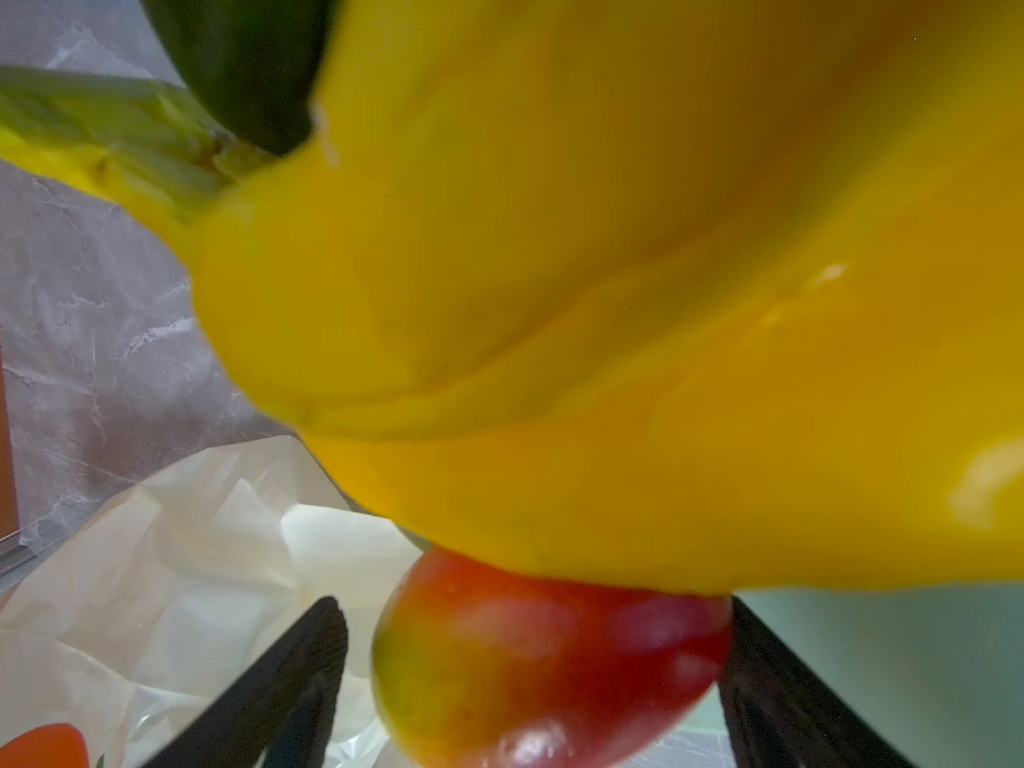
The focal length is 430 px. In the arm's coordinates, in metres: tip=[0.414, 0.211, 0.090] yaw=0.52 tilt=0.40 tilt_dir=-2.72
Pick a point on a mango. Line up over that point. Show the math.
Mango: at (545, 672)
Spot straight below the gripper: (538, 621)
Error right in the image ≈ 0.008 m
Error up in the image ≈ 0.013 m (measured in the arm's xy plane; from this camera angle, the point appears below the landing spot)
Image right, in the arm's axes = (cos(yaw), sin(yaw)) = (cos(0.52), sin(0.52)) = (0.868, 0.497)
Image up, in the arm's axes = (-sin(yaw), cos(yaw)) = (-0.497, 0.868)
Move = error right × image right + error up × image up = 0.008 × (0.868, 0.497) + 0.013 × (-0.497, 0.868) = (0.000, 0.015) m
Target = tip + move = (0.414, 0.211) + (0.000, 0.015) = (0.414, 0.226) m
Distance to move = √(0.000² + 0.015²) = 0.015 m
Lined up before moving (within 0.02 m)? 0.015 < 0.02, so yes
